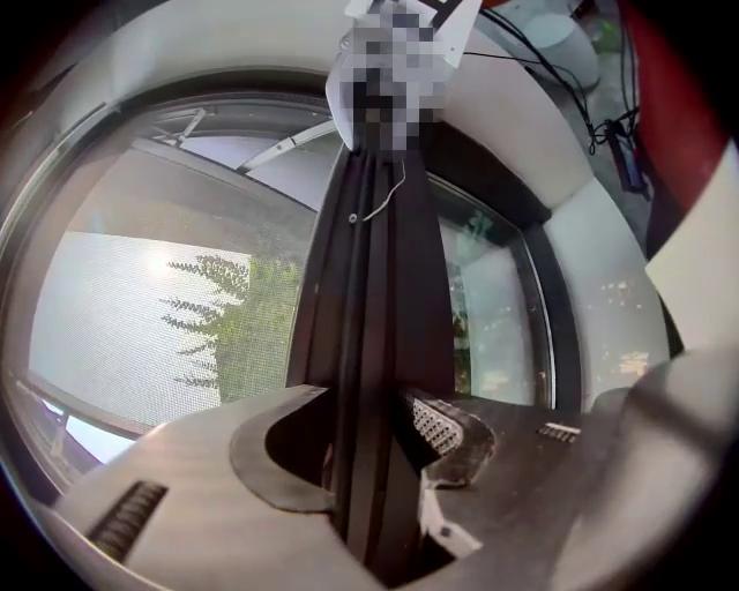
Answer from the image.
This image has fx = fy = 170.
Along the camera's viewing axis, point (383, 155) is 15.0 cm out.
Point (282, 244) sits 46.1 cm from the camera.
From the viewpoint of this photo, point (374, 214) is 12.9 cm away.
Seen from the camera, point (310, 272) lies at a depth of 11.0 cm.
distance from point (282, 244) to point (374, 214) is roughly 42.3 cm
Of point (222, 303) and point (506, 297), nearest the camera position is point (222, 303).
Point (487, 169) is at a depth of 35.8 cm.
